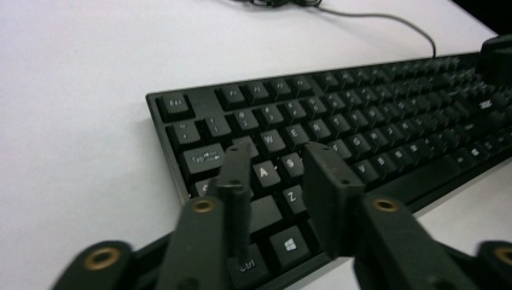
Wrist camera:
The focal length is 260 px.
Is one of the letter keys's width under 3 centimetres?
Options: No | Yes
Yes

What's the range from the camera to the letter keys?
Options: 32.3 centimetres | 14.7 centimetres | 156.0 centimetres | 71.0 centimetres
14.7 centimetres

